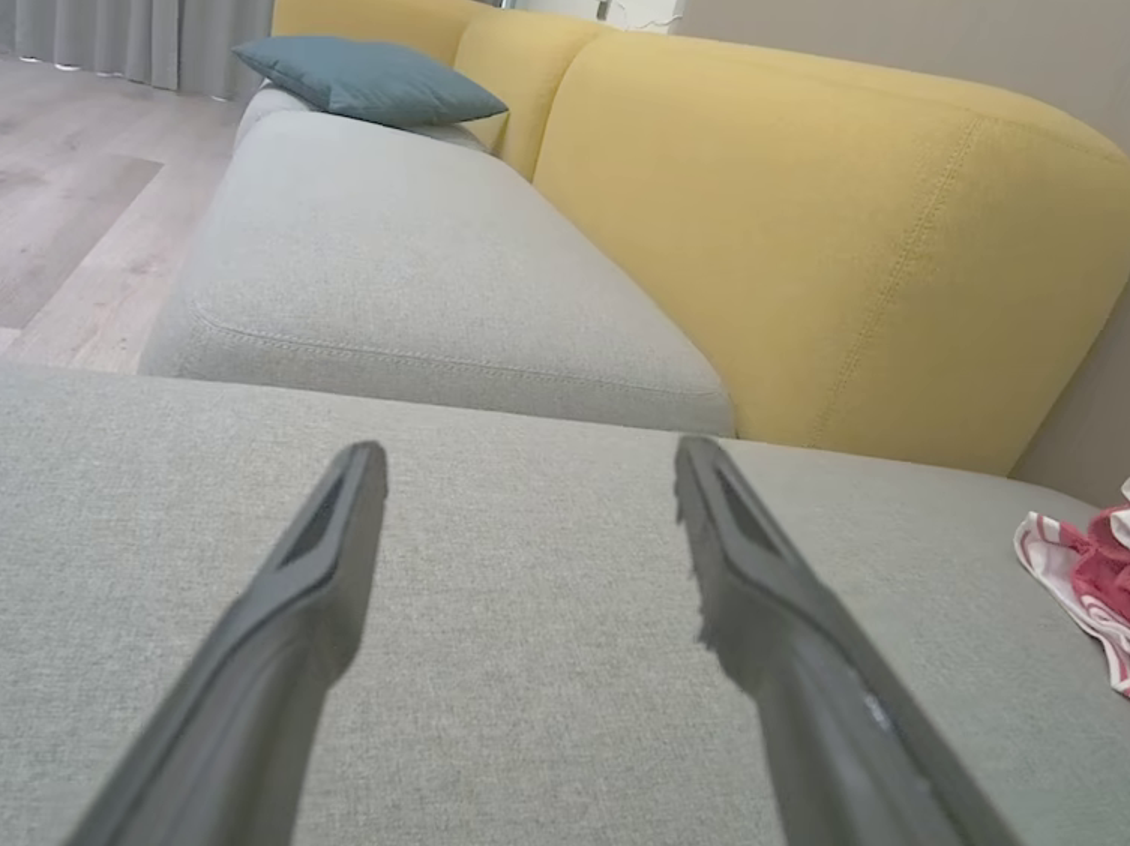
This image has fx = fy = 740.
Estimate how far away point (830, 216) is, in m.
0.73
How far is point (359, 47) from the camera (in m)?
1.76
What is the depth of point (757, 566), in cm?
8.0
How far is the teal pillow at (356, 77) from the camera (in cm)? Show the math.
True size ~ 65.5 cm
Edge pixels: (235, 53), (506, 107)
Size in the image = sqrt((506 - 235)**2 + (107 - 53)**2) = 276 px
Depth = focal length * true size / size in the image = 740 * 65.5 / 276 = 175.6 cm
